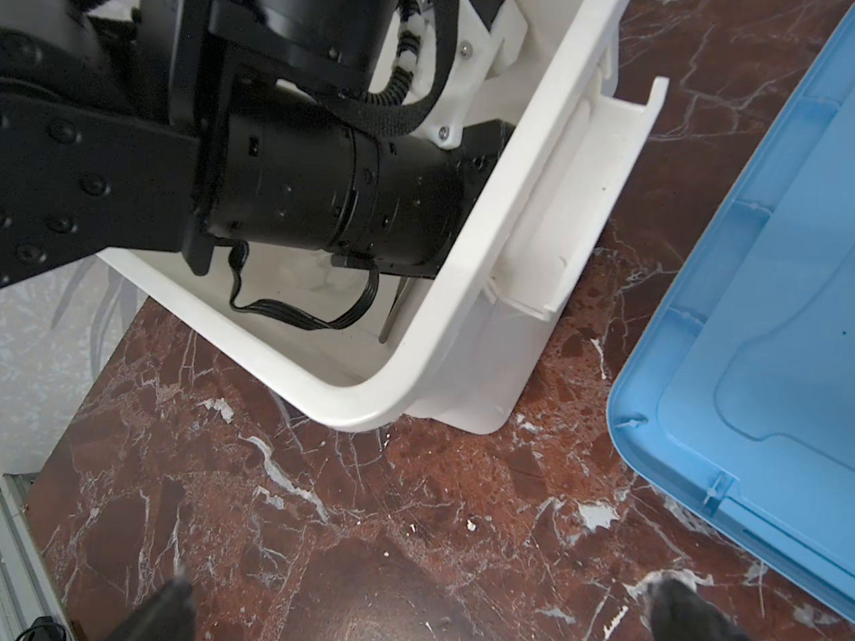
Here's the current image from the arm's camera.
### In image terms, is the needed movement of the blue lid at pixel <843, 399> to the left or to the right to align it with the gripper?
left

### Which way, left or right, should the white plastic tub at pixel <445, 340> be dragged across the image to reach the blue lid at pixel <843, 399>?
right

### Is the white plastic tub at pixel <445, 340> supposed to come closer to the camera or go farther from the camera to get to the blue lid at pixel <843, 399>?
farther

